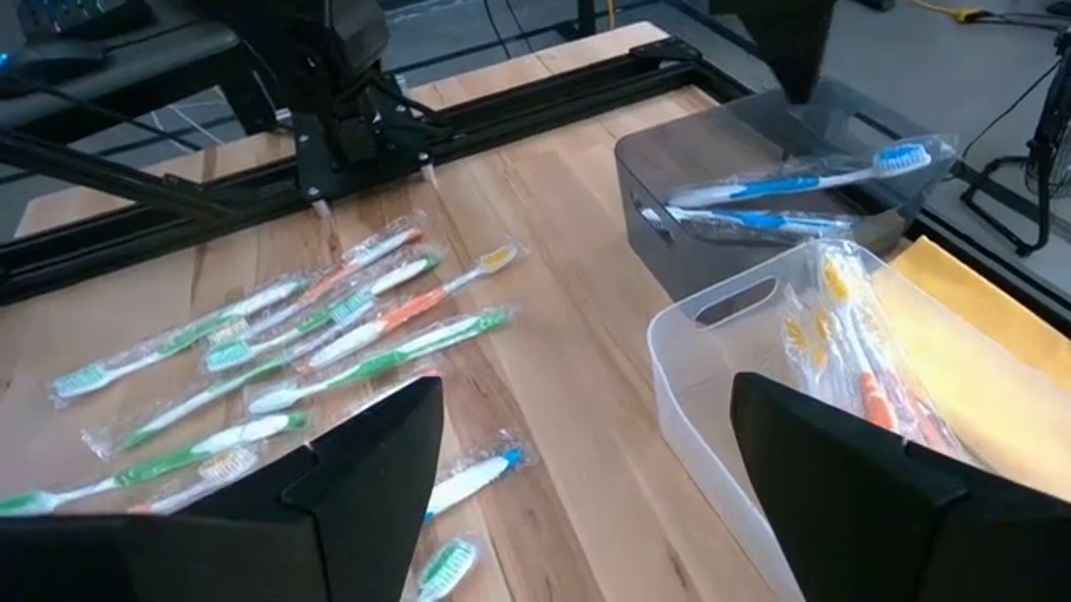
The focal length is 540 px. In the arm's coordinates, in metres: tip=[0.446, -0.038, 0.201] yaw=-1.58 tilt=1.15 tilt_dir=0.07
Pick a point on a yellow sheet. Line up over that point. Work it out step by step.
Yellow sheet: at (1006, 407)
Spot straight below the gripper: below the picture
Offset right in the picture ≈ 0.220 m
Offset up in the picture ≈ 0.110 m
Picture right, in the arm's axes = (cos(yaw), sin(yaw)) = (cos(-1.58), sin(-1.58)) = (-0.009, -1.000)
Picture up, in the arm's axes = (-sin(yaw), cos(yaw)) = (1.000, -0.009)
Move = offset right · picture right + offset up · picture up = 0.220 · (-0.009, -1.000) + 0.110 · (1.000, -0.009) = (0.108, -0.221) m
Goal = tip + move = (0.446, -0.038) + (0.108, -0.221) = (0.554, -0.259) m
Length of the move = √(0.108² + (-0.221)²) = 0.246 m
Lined up already (within 0.02 m)? 0.246 ≥ 0.02, so no
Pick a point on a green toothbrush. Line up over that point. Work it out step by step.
Green toothbrush: at (466, 326)
Spot straight below the gripper: below the picture
Offset right in the picture ≈ -0.103 m
Offset up in the picture ≈ 0.199 m
Picture right, in the arm's axes = (cos(yaw), sin(yaw)) = (cos(-1.58), sin(-1.58)) = (-0.009, -1.000)
Picture up, in the arm's axes = (-sin(yaw), cos(yaw)) = (1.000, -0.009)
Move = offset right · picture right + offset up · picture up = -0.103 · (-0.009, -1.000) + 0.199 · (1.000, -0.009) = (0.200, 0.101) m
Goal = tip + move = (0.446, -0.038) + (0.200, 0.101) = (0.646, 0.063) m
Length of the move = √(0.200² + 0.101²) = 0.224 m
Lined up already (within 0.02 m)? 0.224 ≥ 0.02, so no
